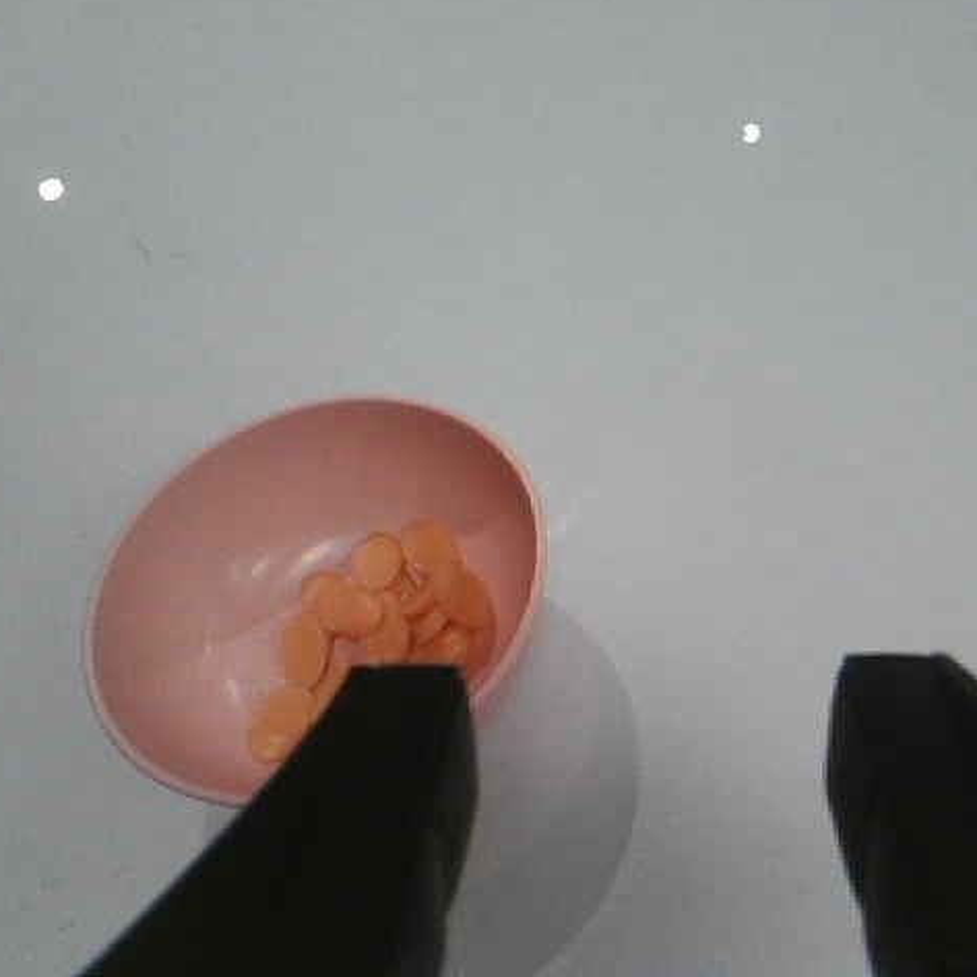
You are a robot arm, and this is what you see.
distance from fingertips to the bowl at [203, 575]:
9.7 inches
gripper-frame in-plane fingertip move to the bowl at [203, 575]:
left by 5.4 inches / down by 3.0 inches
